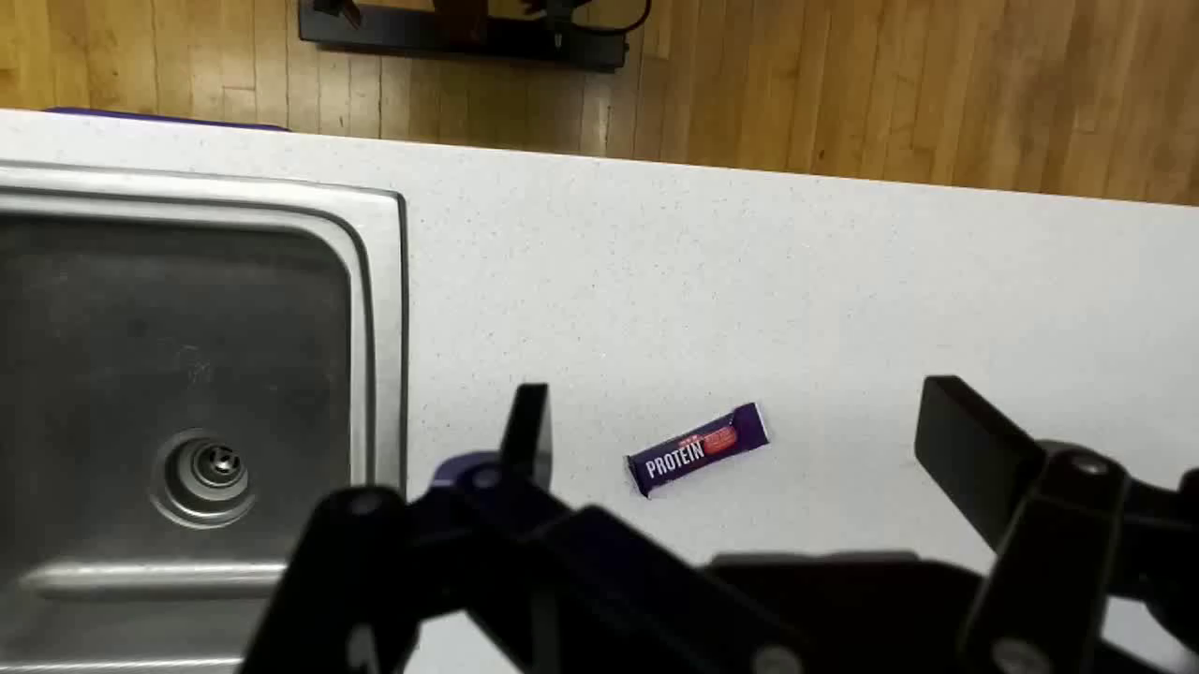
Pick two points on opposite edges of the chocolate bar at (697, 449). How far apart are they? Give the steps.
True size ≈ 13.9 cm
Edges: (633, 478), (762, 421)
Size in the image = √((762 - 633)² + (478 - 421)²) = 141 px
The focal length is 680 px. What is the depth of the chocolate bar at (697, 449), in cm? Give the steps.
Depth = focal length × true size / size in the image = 680 × 13.9 / 141 = 67.0 cm
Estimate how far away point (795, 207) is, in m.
0.653
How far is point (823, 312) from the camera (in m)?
0.679
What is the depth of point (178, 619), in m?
0.704
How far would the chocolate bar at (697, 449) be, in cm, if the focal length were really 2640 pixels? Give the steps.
Depth = focal length × true size / size in the image = 2640 × 13.9 / 141 = 260.3 cm
